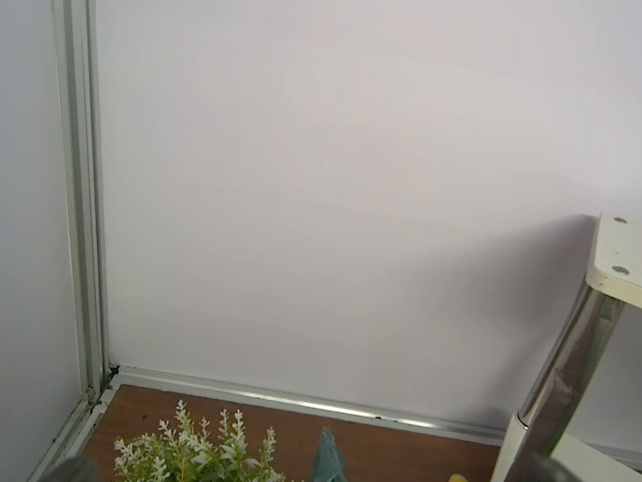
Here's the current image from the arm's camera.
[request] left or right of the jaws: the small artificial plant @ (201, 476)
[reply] left
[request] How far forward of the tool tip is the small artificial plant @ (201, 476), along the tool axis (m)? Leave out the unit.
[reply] 0.139
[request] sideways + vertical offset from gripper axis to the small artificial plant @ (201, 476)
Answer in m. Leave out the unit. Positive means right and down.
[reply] [-0.074, 0.219]
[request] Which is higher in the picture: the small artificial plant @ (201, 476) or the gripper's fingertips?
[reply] the gripper's fingertips
